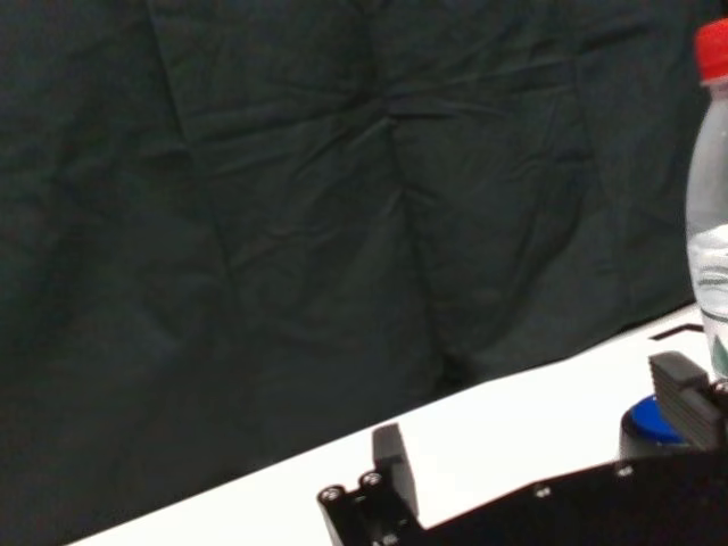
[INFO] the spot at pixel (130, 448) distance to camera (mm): 519
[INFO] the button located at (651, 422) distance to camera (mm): 382
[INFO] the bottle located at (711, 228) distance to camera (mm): 241
